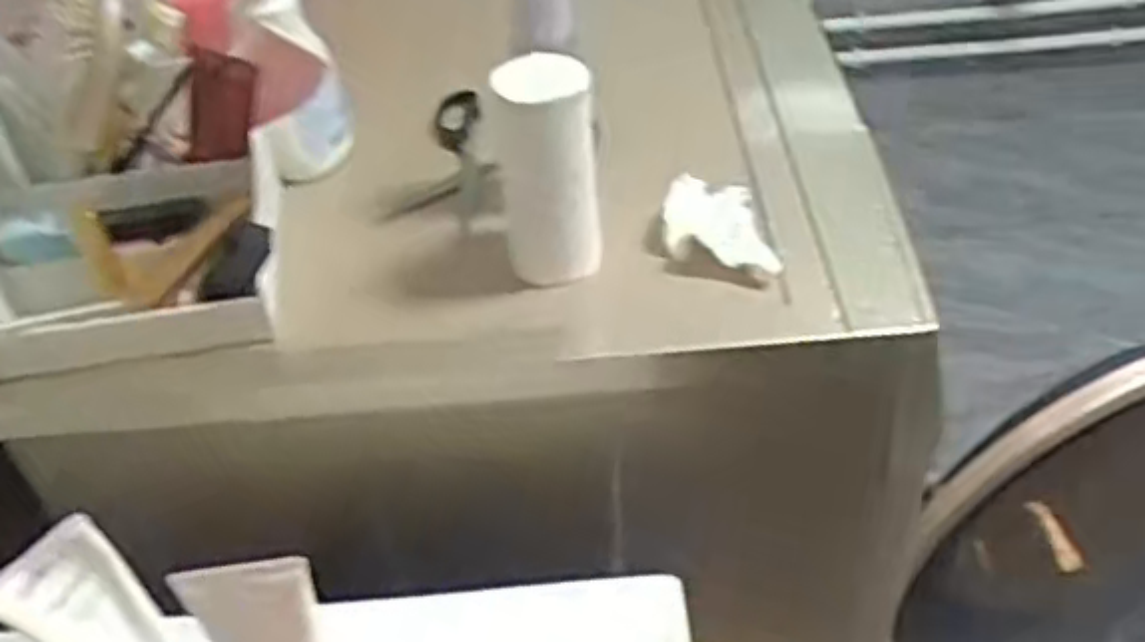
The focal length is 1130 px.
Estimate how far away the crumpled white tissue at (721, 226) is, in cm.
67.4
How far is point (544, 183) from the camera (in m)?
0.62
